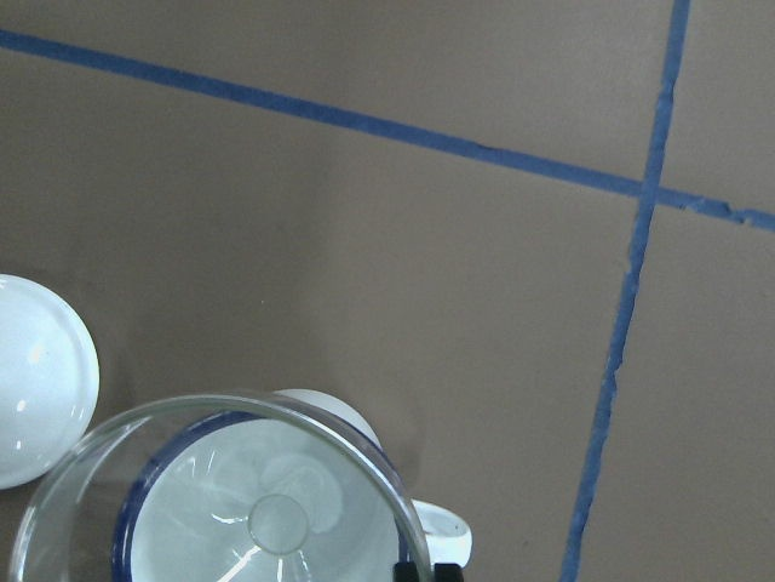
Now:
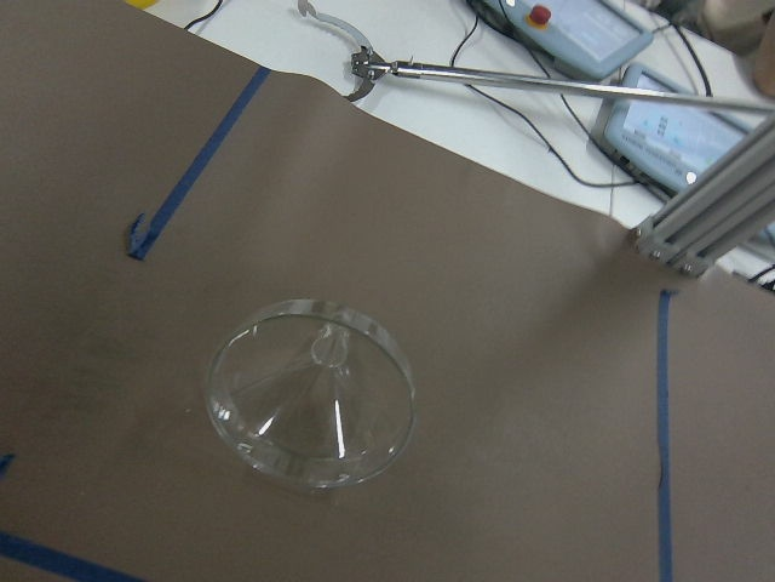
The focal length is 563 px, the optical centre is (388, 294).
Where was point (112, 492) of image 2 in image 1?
out of view
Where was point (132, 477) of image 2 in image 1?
out of view
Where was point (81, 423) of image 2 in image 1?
out of view
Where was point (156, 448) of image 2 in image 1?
out of view
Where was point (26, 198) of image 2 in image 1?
out of view
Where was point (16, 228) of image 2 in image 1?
out of view
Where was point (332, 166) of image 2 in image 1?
out of view
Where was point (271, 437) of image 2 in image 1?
out of view
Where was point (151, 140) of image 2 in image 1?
out of view
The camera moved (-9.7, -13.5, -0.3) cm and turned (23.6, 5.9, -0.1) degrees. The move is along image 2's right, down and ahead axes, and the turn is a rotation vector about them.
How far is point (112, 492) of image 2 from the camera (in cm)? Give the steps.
Match in image 1: out of view, so can't triangulate
Depth: about 31.9 cm
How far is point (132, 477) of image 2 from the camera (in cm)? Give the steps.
Match in image 1: out of view, so can't triangulate
Depth: about 32.5 cm
